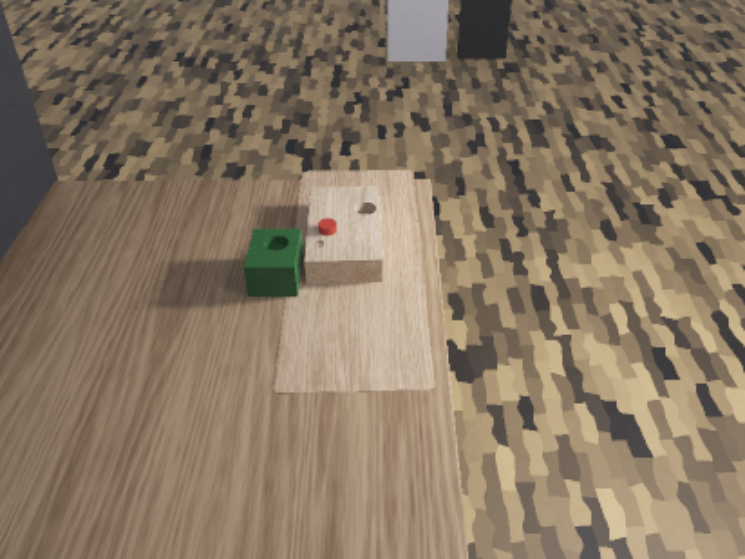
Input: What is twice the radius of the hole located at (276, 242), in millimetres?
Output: 38 mm
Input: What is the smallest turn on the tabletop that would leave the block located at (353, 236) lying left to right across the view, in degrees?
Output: 89°
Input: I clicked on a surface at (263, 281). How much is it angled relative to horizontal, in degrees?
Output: 90°
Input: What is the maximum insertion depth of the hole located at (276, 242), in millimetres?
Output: 16 mm
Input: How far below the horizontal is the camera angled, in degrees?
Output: 40°
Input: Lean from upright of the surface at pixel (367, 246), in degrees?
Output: 90°
